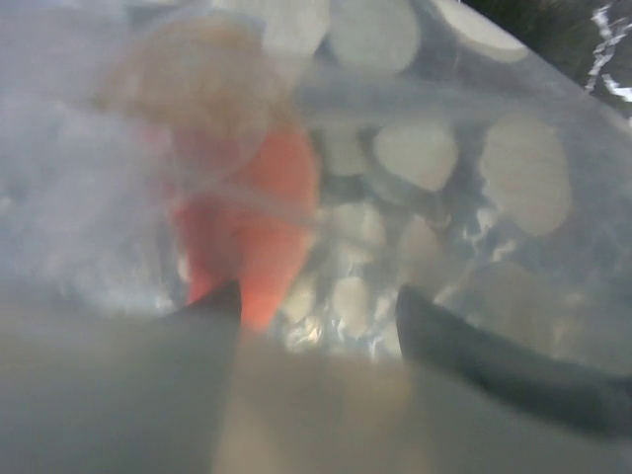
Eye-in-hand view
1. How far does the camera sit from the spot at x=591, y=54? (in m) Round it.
about 0.12 meters
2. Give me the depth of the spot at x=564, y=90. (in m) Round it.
about 0.12 meters
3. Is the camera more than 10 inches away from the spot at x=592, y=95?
no
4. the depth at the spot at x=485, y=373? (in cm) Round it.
about 7 centimeters
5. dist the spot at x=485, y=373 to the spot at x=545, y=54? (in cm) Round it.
about 10 centimeters
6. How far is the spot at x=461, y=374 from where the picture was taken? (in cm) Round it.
about 8 centimeters
